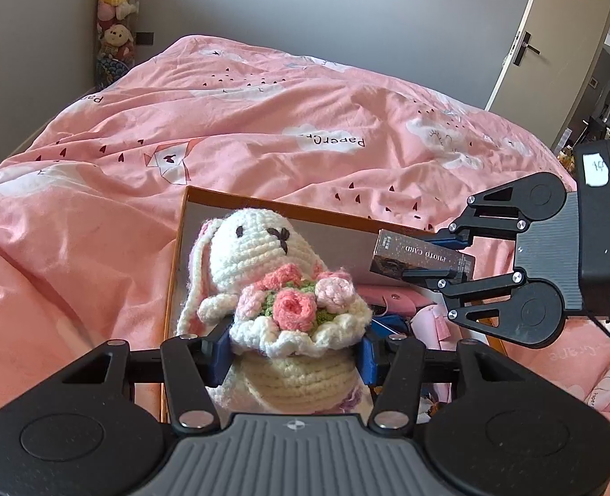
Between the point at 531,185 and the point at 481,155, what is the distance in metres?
0.759

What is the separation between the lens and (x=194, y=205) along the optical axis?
28.0cm

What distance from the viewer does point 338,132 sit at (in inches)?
26.08

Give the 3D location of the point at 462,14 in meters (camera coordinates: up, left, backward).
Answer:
(1.434, -0.988, -1.506)

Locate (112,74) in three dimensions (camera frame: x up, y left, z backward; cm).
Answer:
(106.9, 118.1, -159.0)

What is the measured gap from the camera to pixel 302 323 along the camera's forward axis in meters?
0.115

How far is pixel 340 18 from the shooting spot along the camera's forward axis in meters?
1.628

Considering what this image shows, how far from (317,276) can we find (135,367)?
8.9 centimetres

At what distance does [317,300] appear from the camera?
127mm

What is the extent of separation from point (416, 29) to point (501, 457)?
2.198 m

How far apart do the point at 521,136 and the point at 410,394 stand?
152.6 cm

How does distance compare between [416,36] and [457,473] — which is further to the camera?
[416,36]

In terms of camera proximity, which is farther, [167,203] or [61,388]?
[167,203]

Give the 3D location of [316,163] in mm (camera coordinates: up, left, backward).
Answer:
(147, -20, -569)

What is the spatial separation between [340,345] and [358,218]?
0.223 m

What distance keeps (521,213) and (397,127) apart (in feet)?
2.012

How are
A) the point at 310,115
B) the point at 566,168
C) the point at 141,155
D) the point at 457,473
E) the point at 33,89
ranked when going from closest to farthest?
the point at 457,473 < the point at 141,155 < the point at 310,115 < the point at 33,89 < the point at 566,168

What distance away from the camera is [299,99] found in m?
0.683

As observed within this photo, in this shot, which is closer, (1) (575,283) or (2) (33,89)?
(1) (575,283)

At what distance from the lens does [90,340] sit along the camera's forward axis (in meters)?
0.258

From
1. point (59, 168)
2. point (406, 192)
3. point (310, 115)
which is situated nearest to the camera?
point (59, 168)

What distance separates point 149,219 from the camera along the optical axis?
35.1 cm

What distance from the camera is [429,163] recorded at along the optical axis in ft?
2.227
